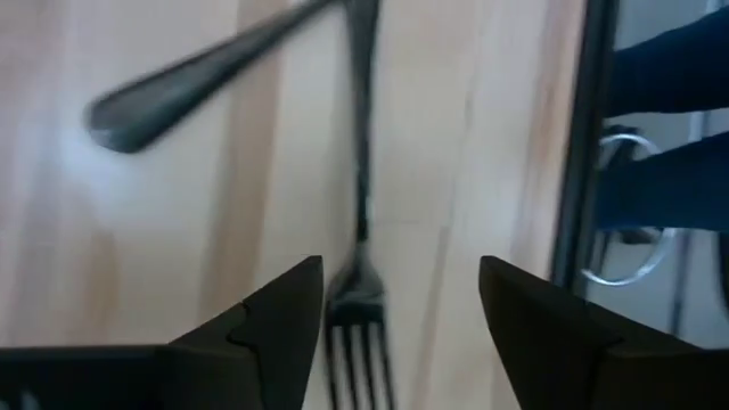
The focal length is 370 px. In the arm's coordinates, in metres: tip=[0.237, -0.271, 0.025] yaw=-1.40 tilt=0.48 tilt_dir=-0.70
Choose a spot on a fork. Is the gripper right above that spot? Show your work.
Fork: at (355, 311)
Where the gripper would land: (368, 257)
Offset right in the picture: about -0.004 m
Offset up in the picture: about -0.020 m
Picture right, in the arm's axes = (cos(yaw), sin(yaw)) = (cos(-1.40), sin(-1.40)) = (0.170, -0.985)
Picture up, in the arm's axes = (-sin(yaw), cos(yaw)) = (0.985, 0.170)
Move = offset right * picture right + offset up * picture up = -0.004 * (0.170, -0.985) + (-0.020) * (0.985, 0.170) = (-0.020, 0.001) m
New position = tip + move = (0.237, -0.271) + (-0.020, 0.001) = (0.217, -0.270) m
Distance to move = sqrt((-0.020)^2 + 0.001^2) = 0.02002 m
Lined up (within 0.02 m)? 0.02002 >= 0.02, so no
